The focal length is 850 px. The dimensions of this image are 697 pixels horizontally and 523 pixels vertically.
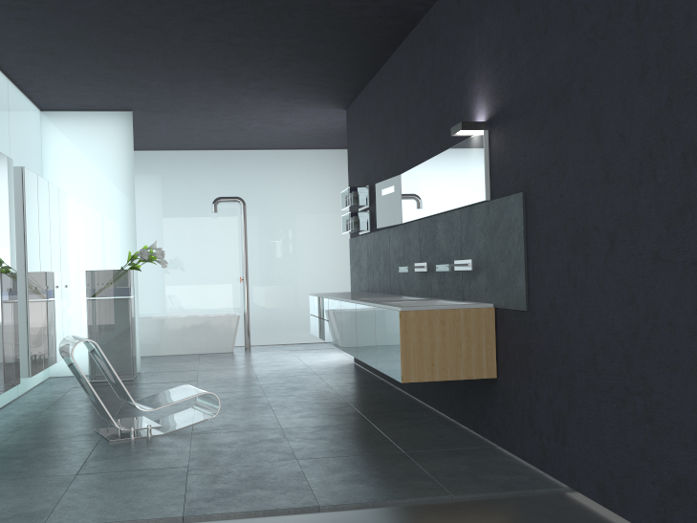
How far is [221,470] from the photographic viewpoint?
19.3 ft

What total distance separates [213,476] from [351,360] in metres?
7.31

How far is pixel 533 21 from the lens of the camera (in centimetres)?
549

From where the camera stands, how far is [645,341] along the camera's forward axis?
4.18 metres

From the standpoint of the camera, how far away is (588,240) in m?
4.79

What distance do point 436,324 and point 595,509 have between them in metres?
1.94

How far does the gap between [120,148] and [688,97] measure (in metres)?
9.73

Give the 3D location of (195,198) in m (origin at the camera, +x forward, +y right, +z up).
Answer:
(16.13, -2.91, 1.20)

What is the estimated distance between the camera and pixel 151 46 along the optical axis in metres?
8.92

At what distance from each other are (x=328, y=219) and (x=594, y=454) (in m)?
12.1

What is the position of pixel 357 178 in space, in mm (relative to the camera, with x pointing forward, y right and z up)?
(11997, 121, 1174)

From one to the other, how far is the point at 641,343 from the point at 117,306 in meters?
8.49

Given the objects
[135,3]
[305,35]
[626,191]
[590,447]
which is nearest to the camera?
[626,191]

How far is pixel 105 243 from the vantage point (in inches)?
478

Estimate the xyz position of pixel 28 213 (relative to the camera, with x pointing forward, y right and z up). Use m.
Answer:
(9.01, -3.40, 0.51)

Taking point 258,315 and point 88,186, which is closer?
point 88,186

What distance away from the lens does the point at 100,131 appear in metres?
12.2

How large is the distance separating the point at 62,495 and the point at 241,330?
10.9m

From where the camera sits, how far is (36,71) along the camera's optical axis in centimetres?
982

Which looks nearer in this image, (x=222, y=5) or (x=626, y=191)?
(x=626, y=191)

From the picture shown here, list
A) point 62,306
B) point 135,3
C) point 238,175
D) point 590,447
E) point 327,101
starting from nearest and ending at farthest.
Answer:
point 590,447, point 135,3, point 62,306, point 327,101, point 238,175

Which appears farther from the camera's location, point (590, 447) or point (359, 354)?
point (359, 354)

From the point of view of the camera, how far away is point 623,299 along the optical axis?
4.40 m
